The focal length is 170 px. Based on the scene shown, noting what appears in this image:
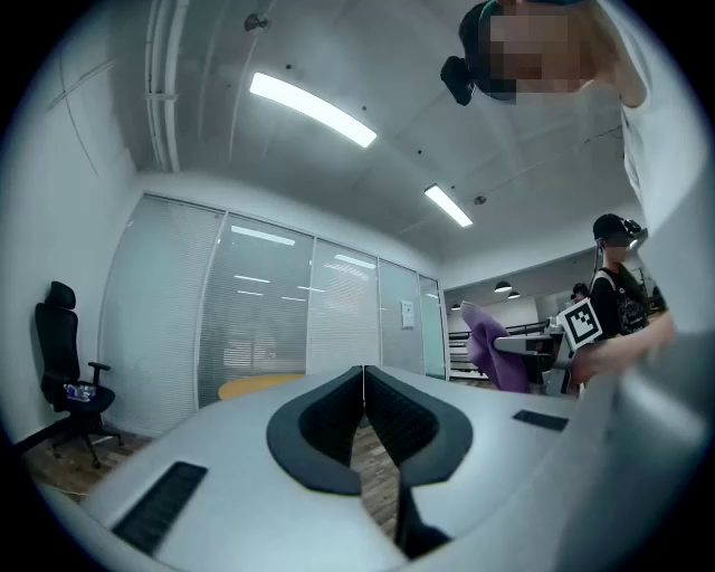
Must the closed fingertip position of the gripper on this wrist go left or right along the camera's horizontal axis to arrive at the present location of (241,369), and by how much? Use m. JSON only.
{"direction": "left", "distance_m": 1.118}

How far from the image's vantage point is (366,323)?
2.289 metres

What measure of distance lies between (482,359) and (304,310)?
69.70 inches

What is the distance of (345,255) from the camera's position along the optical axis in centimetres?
233.9

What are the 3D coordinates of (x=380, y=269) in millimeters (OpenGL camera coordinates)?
(329, 243, -2697)

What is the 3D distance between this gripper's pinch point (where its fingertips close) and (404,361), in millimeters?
2838

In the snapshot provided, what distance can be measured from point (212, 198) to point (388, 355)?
119.70 inches

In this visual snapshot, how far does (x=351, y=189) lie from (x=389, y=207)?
863 millimetres

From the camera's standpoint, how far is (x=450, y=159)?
2.184m

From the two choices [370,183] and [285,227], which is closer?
[285,227]

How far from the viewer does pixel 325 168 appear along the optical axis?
2317mm

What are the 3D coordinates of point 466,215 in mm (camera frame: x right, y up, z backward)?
(1660, 1091, -2270)

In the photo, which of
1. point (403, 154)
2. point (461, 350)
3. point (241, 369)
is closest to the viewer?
point (241, 369)

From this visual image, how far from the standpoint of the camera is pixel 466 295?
16.174 ft

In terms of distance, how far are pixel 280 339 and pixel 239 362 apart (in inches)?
18.31

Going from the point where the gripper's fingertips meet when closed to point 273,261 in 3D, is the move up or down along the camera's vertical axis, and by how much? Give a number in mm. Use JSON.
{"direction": "up", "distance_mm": 304}

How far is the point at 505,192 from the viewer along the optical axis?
8.075 feet

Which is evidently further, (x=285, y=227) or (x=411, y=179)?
(x=411, y=179)

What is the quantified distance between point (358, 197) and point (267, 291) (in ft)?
7.215

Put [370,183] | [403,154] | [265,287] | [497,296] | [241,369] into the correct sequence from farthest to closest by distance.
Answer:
[497,296] → [370,183] → [403,154] → [265,287] → [241,369]

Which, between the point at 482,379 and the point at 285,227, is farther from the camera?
the point at 482,379

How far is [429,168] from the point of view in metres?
2.397

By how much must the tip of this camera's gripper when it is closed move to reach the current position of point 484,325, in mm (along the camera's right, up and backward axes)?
(233, -26, -169)

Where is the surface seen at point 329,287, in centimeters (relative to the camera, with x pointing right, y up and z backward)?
(-38.5, -3.6, -206.7)

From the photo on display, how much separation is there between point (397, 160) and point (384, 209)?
105.2cm

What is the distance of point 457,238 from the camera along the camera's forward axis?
12.536 feet

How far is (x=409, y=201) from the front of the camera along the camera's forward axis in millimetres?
3010
